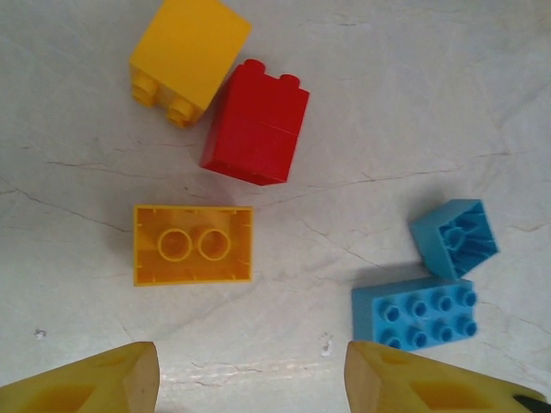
Operator: If a robot mixed up left and right and fetched what it thought was the right one of the long blue studded brick at (413,313) and the red plastic brick at (258,123) in this image, which would it bring, the red plastic brick at (258,123) or the long blue studded brick at (413,313)?
Robot: The red plastic brick
Operator: If the small blue square brick at (455,238) were removed, would the number of items to the left of the gripper, from the camera's view, go down?
Robot: No
Operator: After rotating the frame by 180°, which direction from the longer yellow brick at (193,243), right or left, would you look to find the long blue studded brick at (413,313)?
Robot: Left
Operator: Which way could the longer yellow brick at (193,243) slide in the image and risk hitting the small blue square brick at (455,238), right or left?
Robot: Right
Operator: Would cropping away the right half of this picture keep the yellow square plastic brick at (190,56) in view?
Robot: Yes
Operator: Suppose the photo is turned upside down. Does the yellow square plastic brick at (190,56) end up nearer the top than the longer yellow brick at (193,243)?
Robot: No
